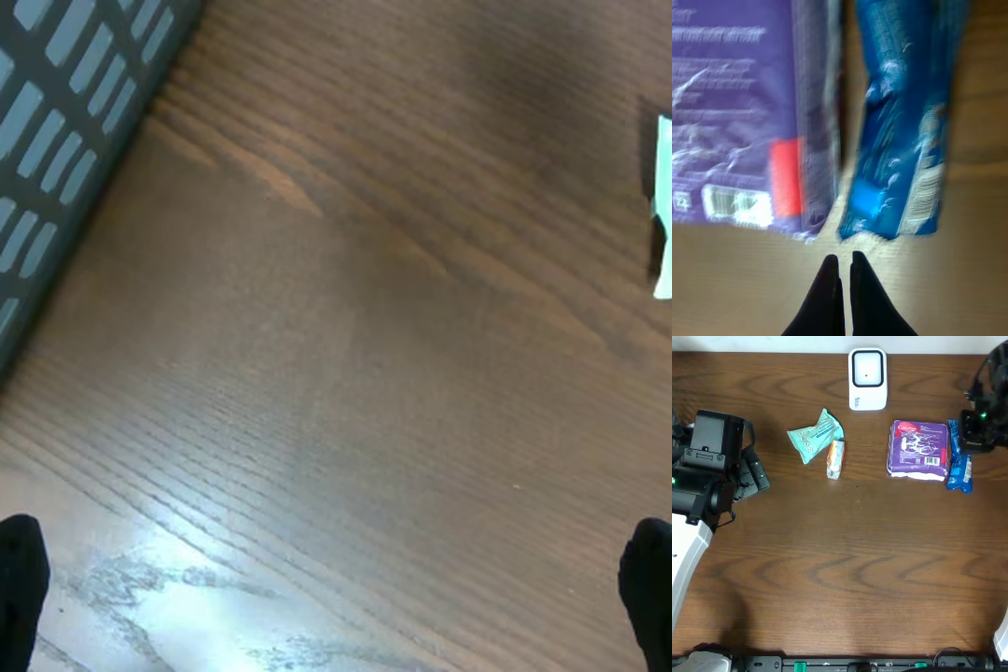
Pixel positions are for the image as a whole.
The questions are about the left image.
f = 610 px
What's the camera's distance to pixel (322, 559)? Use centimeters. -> It's roughly 30.3cm from the lens.
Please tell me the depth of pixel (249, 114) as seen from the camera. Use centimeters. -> Pixel (249, 114) sits about 31.6cm away.
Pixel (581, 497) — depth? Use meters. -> Close to 0.307m.
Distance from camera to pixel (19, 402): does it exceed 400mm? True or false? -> False.
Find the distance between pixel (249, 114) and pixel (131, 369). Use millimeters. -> Roughly 145mm.
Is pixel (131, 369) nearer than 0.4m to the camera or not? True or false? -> True.
